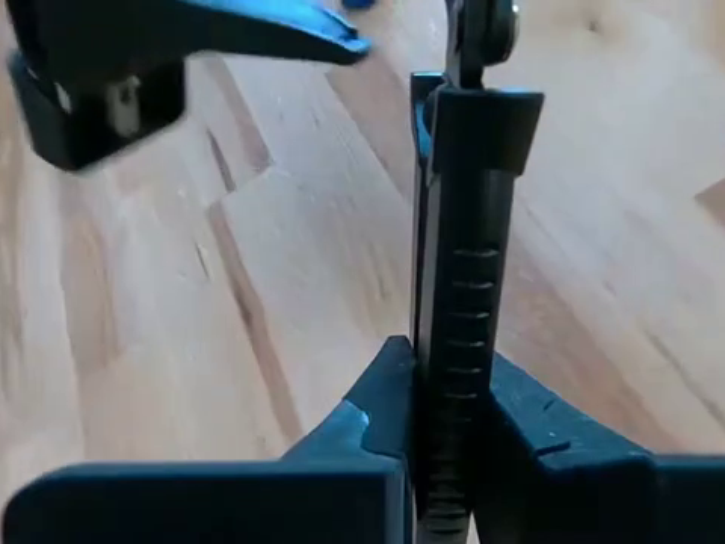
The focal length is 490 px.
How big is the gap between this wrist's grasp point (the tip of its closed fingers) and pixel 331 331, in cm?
9.5

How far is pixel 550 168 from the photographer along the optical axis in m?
0.19

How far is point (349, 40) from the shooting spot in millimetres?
120

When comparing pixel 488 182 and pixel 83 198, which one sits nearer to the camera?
pixel 488 182

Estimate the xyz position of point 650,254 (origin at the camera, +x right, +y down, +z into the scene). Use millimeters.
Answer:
(101, -6, 166)

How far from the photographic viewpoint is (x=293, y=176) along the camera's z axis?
0.781ft

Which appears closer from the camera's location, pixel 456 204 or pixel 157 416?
pixel 456 204

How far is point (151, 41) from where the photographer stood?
0.13 meters

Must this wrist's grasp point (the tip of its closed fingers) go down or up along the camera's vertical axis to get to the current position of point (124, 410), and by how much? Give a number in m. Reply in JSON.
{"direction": "down", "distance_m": 0.042}

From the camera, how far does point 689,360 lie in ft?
0.49

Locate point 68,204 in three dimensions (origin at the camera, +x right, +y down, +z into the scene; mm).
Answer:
(-170, -39, 292)

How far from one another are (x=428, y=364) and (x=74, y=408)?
0.22m

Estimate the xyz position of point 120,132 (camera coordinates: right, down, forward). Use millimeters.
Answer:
(-81, -47, 169)

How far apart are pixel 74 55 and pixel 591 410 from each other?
0.18m

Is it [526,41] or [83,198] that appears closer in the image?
[526,41]

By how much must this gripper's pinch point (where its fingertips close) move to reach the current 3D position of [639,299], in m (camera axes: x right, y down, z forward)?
(0.078, -0.009, 0.053)

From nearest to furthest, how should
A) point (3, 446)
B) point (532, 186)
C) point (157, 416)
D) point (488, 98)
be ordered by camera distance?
point (488, 98)
point (532, 186)
point (157, 416)
point (3, 446)

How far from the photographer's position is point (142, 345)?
23.2 cm

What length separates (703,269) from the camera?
0.517ft

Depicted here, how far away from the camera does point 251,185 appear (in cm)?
24.6

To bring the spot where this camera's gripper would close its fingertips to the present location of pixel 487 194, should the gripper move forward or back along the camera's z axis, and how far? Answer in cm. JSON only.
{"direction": "back", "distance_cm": 4.5}

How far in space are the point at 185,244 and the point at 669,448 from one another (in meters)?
0.22

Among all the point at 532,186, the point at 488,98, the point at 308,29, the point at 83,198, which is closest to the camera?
the point at 488,98

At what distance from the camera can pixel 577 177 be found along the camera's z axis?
0.609 feet

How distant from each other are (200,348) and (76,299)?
0.09m

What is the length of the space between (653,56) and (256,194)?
0.18m

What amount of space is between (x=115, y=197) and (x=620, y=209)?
0.838 feet
